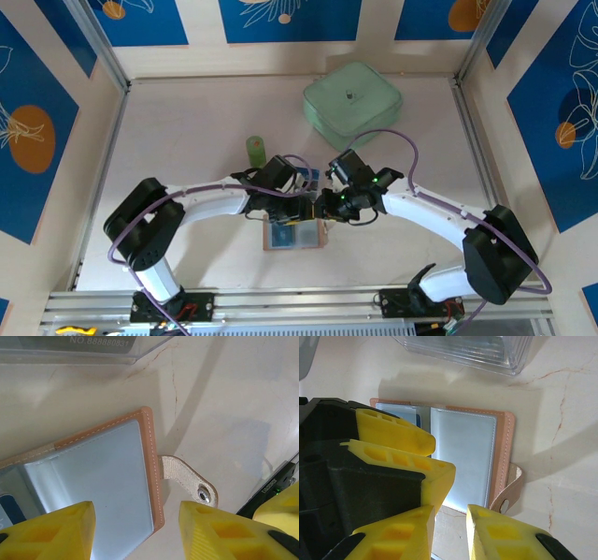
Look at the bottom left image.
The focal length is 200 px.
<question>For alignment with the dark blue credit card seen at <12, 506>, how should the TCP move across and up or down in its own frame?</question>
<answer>left by 52mm, then up by 9mm</answer>
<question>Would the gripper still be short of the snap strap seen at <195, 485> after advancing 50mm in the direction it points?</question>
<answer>nope</answer>
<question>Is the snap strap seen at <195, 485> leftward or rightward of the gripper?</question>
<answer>right</answer>
